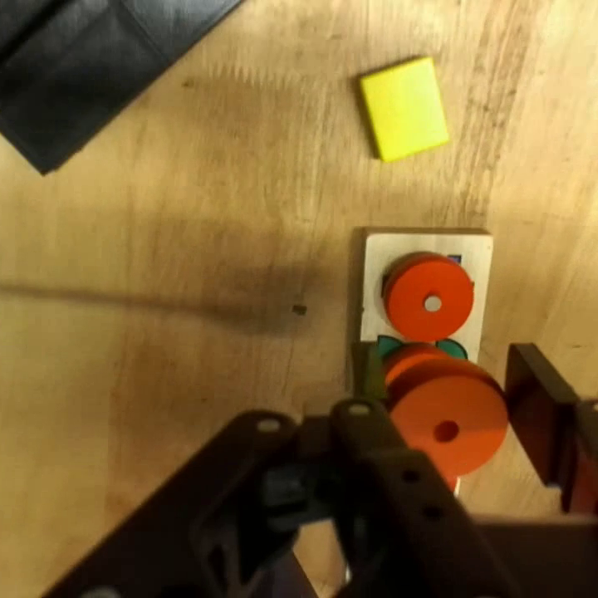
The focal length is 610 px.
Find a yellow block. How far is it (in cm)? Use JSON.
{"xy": [404, 108], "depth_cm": 22.9}
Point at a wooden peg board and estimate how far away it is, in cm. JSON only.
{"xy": [376, 250], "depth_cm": 24.6}
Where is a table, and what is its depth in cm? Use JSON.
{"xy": [134, 464], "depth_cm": 29.3}
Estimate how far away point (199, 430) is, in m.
0.29
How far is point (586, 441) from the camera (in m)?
0.11
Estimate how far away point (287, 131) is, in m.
0.24
